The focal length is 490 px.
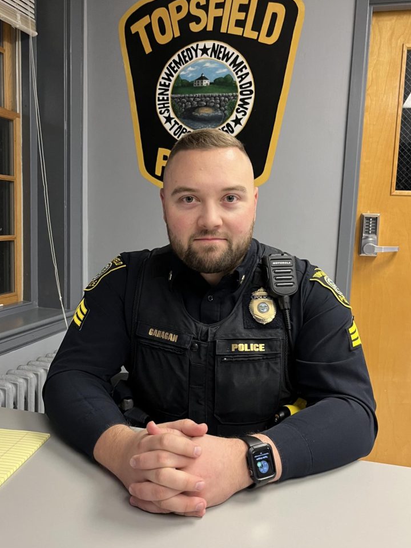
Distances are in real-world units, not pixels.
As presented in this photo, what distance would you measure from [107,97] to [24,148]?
0.49 meters

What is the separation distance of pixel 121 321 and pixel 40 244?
4.66 ft

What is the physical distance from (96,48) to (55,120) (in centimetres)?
44

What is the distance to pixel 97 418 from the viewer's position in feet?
3.07

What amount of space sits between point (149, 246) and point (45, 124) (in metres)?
0.78

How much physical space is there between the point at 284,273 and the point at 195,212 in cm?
26

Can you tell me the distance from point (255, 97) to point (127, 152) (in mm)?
691

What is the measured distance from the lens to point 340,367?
1061 mm

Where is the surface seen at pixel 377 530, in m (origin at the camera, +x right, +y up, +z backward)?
(0.24, -0.36, -0.69)

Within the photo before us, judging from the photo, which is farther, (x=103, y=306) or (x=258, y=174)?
(x=258, y=174)

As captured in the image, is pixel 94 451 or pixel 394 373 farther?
pixel 394 373

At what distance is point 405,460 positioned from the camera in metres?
2.38

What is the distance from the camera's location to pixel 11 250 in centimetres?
241

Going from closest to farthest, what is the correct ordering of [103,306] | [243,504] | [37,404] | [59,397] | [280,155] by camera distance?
[243,504] < [59,397] < [103,306] < [37,404] < [280,155]

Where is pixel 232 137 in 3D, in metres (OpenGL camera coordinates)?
(0.06, 0.33, -1.20)

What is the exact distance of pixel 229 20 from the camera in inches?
91.7

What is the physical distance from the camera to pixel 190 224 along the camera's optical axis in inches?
44.6

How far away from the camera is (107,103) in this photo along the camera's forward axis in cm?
250

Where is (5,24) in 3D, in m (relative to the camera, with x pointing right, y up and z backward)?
(-0.94, 1.17, -2.31)

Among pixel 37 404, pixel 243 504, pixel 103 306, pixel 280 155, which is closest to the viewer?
pixel 243 504

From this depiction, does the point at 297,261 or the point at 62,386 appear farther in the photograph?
the point at 297,261

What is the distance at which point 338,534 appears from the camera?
68 centimetres

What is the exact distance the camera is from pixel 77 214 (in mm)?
2496
